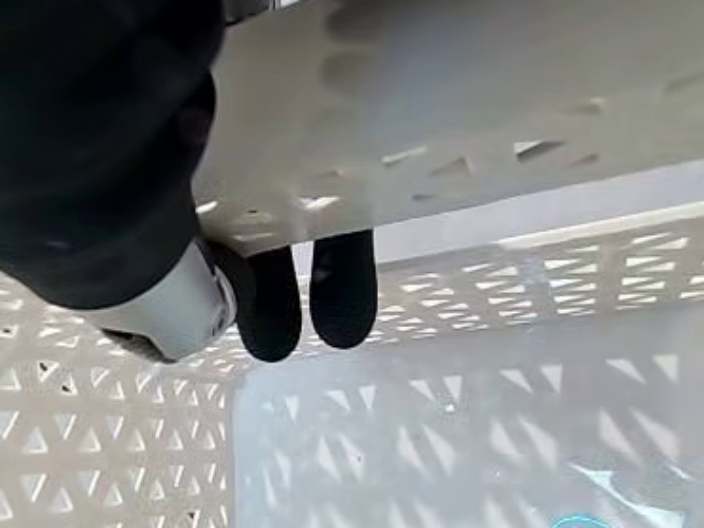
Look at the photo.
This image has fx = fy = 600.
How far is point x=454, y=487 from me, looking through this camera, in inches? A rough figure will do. 9 in
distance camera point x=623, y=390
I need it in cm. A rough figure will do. 21 cm
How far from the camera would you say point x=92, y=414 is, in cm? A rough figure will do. 17 cm
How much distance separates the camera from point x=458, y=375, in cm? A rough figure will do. 23 cm
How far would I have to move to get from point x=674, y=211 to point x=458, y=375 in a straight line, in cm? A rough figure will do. 10 cm
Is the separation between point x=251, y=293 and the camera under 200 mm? yep
